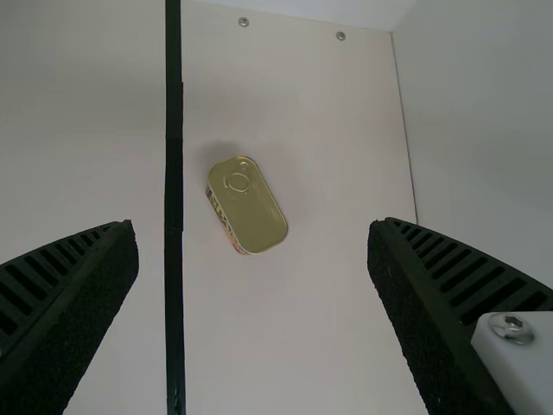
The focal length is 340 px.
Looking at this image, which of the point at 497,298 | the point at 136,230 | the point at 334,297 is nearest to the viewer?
the point at 497,298

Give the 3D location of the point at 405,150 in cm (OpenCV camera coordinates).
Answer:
(18.0, -7.8, 47.3)

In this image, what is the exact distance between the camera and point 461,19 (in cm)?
38.6

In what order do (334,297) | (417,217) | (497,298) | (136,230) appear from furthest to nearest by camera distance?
(417,217) > (334,297) > (136,230) > (497,298)

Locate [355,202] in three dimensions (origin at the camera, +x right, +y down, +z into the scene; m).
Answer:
(0.100, -0.005, 0.434)

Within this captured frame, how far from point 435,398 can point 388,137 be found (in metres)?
0.440

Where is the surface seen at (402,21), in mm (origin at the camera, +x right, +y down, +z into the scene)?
(181, -268, 485)

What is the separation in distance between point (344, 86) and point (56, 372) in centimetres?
46.4

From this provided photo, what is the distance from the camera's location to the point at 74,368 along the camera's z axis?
0.252 ft

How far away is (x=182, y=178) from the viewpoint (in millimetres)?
380

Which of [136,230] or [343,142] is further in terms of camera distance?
[343,142]

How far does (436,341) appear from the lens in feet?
0.223

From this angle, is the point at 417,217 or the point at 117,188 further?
the point at 417,217

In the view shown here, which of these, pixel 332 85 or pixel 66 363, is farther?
pixel 332 85

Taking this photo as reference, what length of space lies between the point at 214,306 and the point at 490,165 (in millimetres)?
327

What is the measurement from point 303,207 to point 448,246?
0.322 metres

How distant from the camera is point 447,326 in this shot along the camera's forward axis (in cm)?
6.8

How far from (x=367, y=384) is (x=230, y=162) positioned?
296mm

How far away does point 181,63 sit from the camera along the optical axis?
407mm

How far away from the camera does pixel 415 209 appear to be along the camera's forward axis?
45.9cm

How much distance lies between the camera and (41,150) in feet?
1.136

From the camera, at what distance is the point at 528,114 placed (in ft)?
1.033

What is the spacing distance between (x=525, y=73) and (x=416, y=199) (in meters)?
0.190
